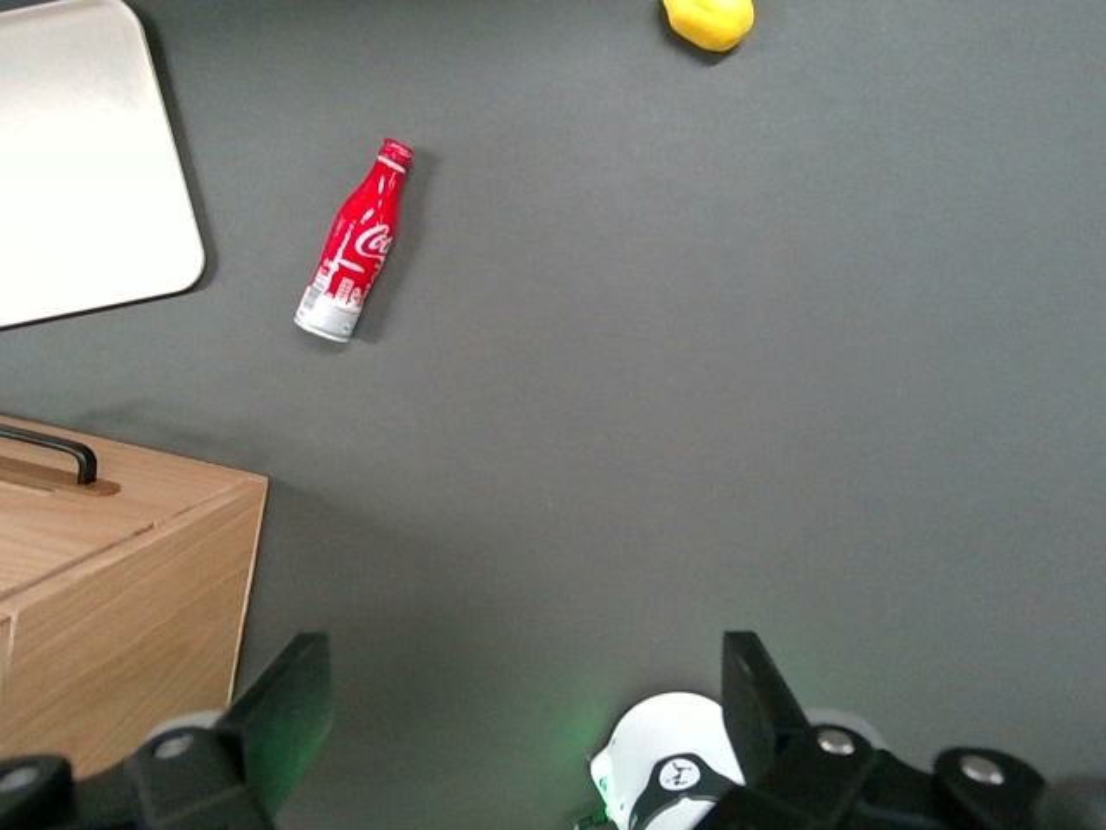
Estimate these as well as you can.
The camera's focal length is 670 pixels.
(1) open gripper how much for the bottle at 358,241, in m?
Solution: ~0.052 metres
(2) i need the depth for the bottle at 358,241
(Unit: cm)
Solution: ~58.8 centimetres
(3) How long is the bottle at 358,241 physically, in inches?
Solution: ~7.3 inches
